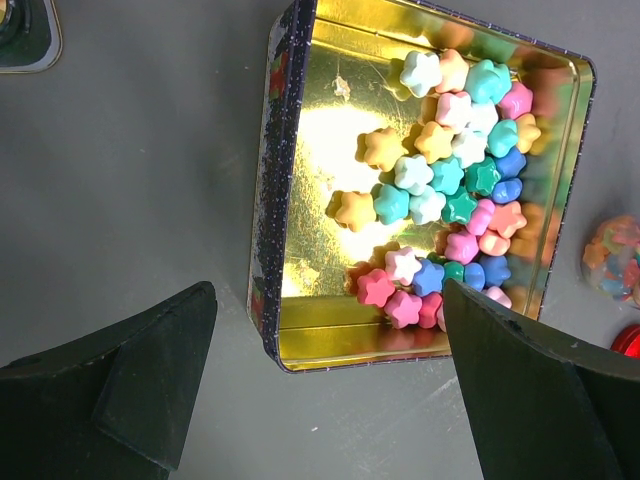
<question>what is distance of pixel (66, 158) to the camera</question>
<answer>17.5 centimetres from the camera.</answer>
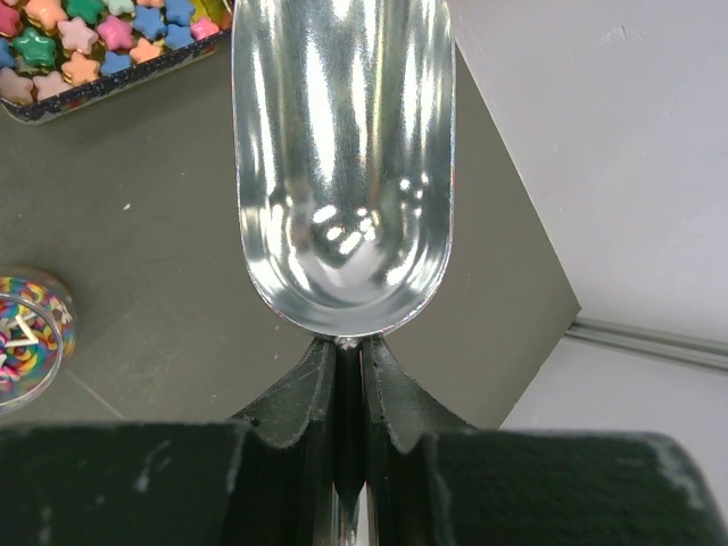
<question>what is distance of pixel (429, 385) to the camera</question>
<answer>54.6 centimetres from the camera.</answer>
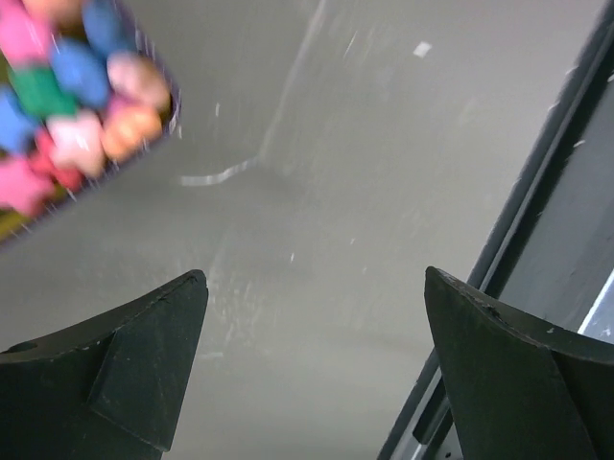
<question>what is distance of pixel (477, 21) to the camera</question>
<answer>21.5 centimetres from the camera.</answer>
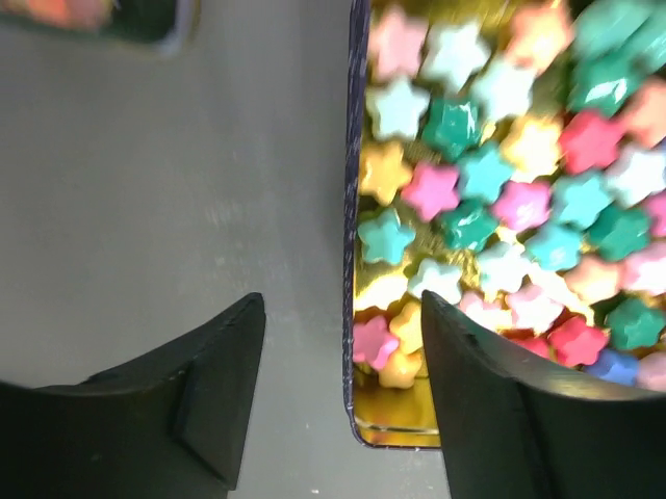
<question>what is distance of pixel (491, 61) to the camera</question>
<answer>15.3 centimetres from the camera.</answer>
